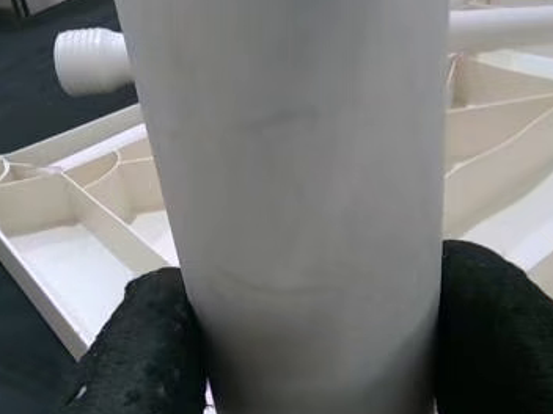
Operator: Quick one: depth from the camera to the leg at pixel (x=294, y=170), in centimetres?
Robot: I'd say 6.7 cm.
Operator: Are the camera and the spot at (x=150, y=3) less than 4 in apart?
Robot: yes
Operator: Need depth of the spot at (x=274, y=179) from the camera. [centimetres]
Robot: It's roughly 6.8 cm from the lens.
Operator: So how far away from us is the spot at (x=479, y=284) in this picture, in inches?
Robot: Its depth is about 3.2 in.
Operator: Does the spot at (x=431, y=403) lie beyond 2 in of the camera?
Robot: yes
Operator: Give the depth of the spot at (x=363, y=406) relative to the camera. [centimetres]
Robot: It's roughly 8.0 cm from the lens.
